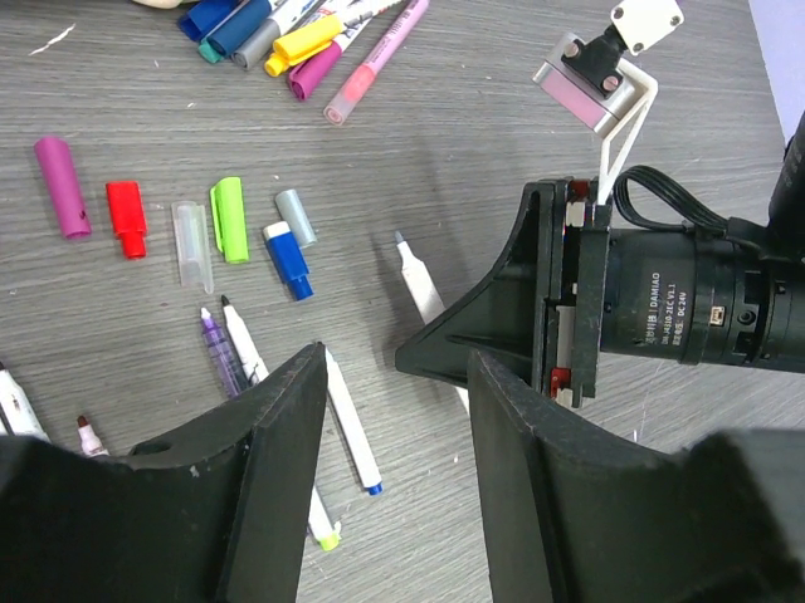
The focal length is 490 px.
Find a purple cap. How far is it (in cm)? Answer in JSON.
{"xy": [52, 150], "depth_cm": 20.5}
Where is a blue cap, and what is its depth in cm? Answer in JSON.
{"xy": [281, 241], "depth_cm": 24.7}
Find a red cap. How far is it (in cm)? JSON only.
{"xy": [123, 194], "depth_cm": 21.7}
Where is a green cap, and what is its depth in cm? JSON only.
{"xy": [228, 194], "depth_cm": 24.0}
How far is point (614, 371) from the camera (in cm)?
36.1
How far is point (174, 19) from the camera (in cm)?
25.1
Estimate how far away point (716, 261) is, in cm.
19.1
